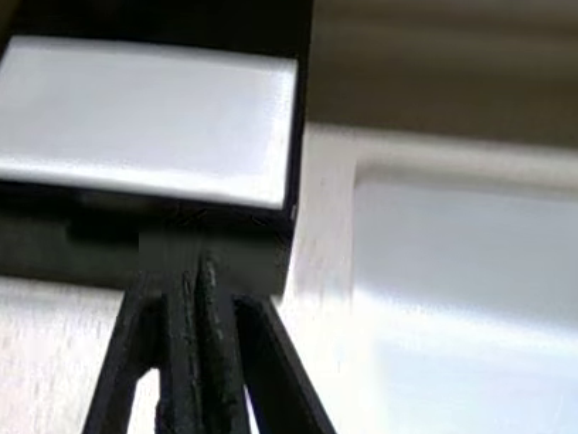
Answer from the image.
<question>Identify the one closer to the camera: the spot at (427, 430) or the spot at (306, 297).</question>
<answer>spot at (306, 297)</answer>
<question>please estimate depth for the spot at (428, 349)
Give it in centimetres.</question>
<answer>73.4</answer>
<question>What distance separates the spot at (418, 75) from the camera, in centimetres?</question>
<answer>75.3</answer>
